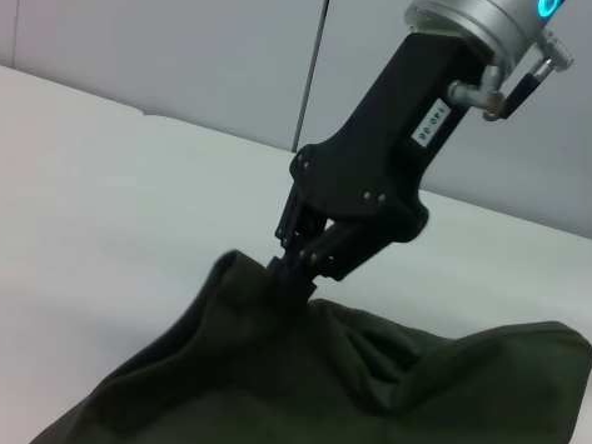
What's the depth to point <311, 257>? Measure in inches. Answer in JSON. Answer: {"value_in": 15.3}
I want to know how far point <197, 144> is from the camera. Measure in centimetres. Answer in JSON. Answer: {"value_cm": 82.6}
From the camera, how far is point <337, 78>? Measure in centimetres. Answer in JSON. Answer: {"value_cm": 83.5}
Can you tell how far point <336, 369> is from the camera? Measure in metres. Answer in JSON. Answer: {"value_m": 0.427}
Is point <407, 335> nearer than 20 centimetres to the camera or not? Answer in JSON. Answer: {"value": false}
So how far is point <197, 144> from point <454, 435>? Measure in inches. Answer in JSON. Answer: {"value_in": 19.5}
